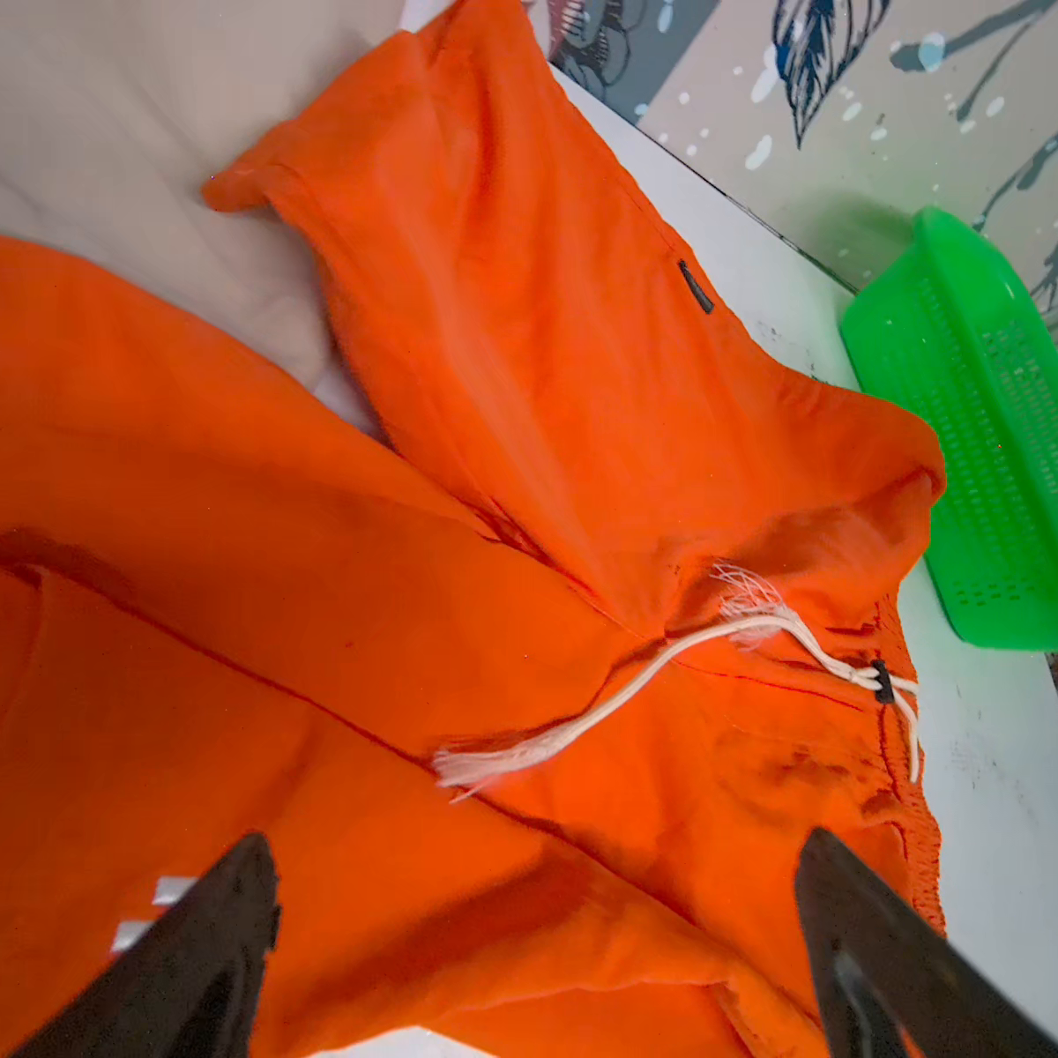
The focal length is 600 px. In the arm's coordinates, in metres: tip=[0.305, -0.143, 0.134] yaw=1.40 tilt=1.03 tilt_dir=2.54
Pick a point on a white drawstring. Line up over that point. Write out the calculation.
White drawstring: pixel (756, 611)
Where the gripper would land: (311, 838)
Error right in the image ~ 0.205 m
Error up in the image ~ 0.092 m
Image right, in the arm's axes = (cos(yaw), sin(yaw)) = (cos(1.40), sin(1.40)) = (0.170, 0.985)
Image up, in the arm's axes = (-sin(yaw), cos(yaw)) = (-0.985, 0.170)
Move = error right * image right + error up * image up = 0.205 * (0.170, 0.985) + 0.092 * (-0.985, 0.170) = (-0.056, 0.218) m
Target = tip + move = (0.305, -0.143) + (-0.056, 0.218) = (0.249, 0.075) m
Distance to move = sqrt((-0.056)**2 + 0.218**2) = 0.225 m
Lined up before the move (within 0.02 m)? 0.225 >= 0.02, so no
